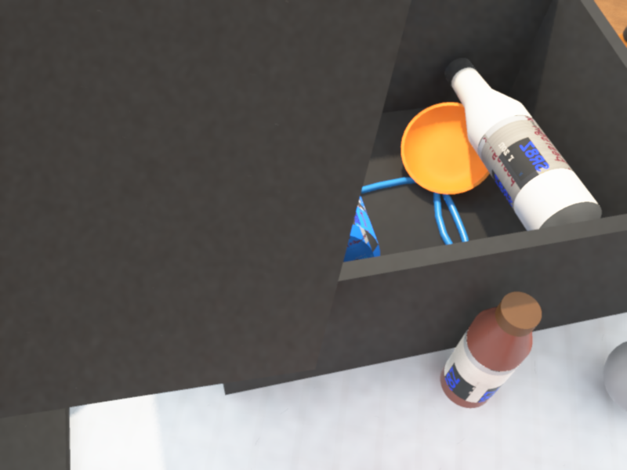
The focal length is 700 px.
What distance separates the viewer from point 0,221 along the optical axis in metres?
0.270

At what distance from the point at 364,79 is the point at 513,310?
30.7cm

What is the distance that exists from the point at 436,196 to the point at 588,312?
0.186 metres

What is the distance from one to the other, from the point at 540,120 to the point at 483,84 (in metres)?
0.102

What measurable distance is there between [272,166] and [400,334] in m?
0.331

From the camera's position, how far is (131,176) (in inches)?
10.35

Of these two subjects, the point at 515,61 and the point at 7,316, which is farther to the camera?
the point at 515,61

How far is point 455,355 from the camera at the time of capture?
0.575 meters

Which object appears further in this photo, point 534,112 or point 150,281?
point 534,112

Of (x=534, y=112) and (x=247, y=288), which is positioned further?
(x=534, y=112)

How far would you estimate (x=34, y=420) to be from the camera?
1.818ft

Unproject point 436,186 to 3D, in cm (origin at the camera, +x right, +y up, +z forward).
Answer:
(12.7, 5.1, 72.1)

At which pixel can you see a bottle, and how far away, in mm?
[520,155], 612 mm

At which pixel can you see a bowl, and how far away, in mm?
[442,150], 735 mm

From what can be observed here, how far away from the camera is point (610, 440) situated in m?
0.603

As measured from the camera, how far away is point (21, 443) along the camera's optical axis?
54.3 cm

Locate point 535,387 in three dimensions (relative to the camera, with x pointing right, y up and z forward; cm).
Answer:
(19.8, -13.6, 62.3)

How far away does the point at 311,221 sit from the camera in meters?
0.314

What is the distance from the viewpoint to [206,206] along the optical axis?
289 mm
